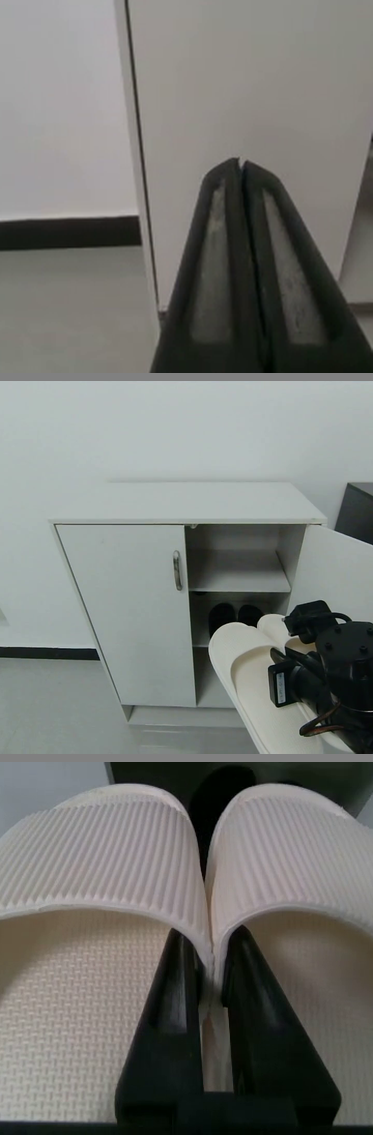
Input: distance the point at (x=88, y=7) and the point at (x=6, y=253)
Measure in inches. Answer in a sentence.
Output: From the point at (x=88, y=7) to the point at (x=6, y=253) it is 23.0 inches.
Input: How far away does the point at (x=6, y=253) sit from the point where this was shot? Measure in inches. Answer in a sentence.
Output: Measured from the camera, the point at (x=6, y=253) is 46.3 inches away.
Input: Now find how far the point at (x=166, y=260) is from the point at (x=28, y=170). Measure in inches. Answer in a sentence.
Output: As the crow flies, the point at (x=28, y=170) to the point at (x=166, y=260) is 16.6 inches.
